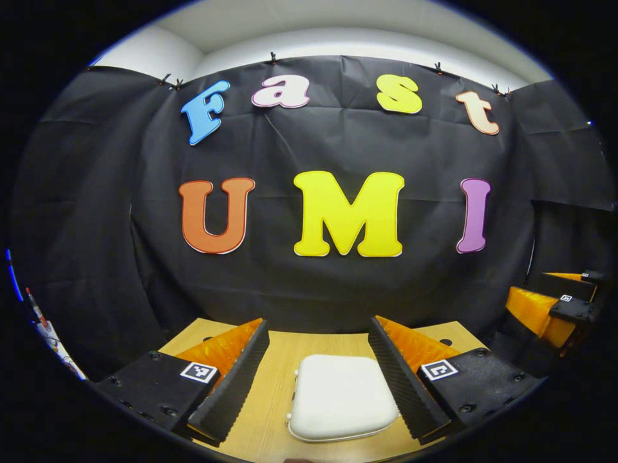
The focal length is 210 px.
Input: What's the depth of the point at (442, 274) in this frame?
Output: It's 58.0 cm away.
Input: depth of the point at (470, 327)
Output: It's roughly 55.9 cm from the lens.
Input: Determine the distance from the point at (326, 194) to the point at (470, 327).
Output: 85.6 cm
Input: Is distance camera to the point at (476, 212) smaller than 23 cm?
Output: No.
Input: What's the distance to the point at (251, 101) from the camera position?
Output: Its depth is about 62.8 cm.
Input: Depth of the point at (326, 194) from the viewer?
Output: Roughly 61.2 cm.
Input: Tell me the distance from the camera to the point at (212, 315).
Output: I'd say 67.9 cm.
